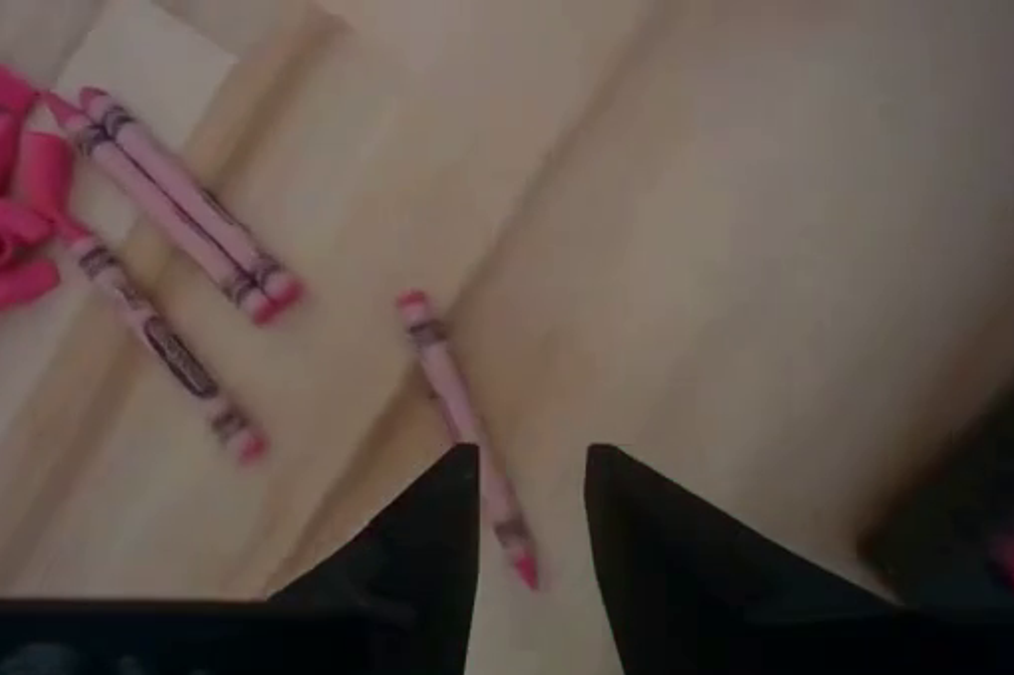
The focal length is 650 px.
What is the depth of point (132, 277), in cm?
18.9
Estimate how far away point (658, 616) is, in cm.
7.5
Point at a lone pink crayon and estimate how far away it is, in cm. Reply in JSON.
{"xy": [465, 423], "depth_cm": 18.5}
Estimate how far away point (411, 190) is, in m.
0.186
